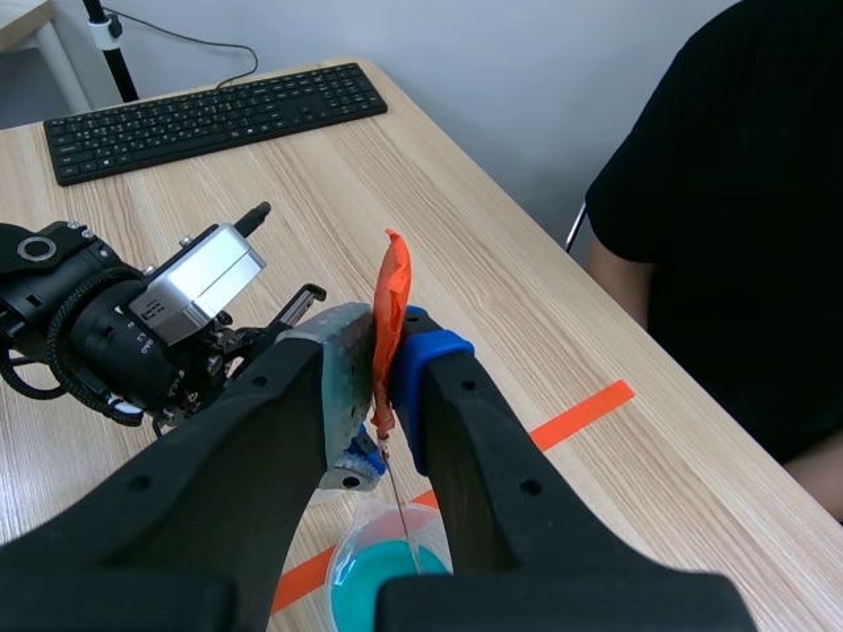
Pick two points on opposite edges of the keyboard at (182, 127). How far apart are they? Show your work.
Real span ~ 41.6 cm
Edges: (50, 154), (375, 89)
Span in pixels = sqrt((375 - 50)**2 + (154 - 89)**2) = 331 px
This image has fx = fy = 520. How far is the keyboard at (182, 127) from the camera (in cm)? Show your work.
Depth = focal length * real span / span in pixels = 520 * 41.6 / 331 = 65.4 cm
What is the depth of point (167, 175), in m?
0.617
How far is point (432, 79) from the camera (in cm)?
82.8
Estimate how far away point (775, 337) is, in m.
0.517
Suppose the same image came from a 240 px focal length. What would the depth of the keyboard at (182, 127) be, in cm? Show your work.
Depth = focal length * real span / span in pixels = 240 * 41.6 / 331 = 30.2 cm
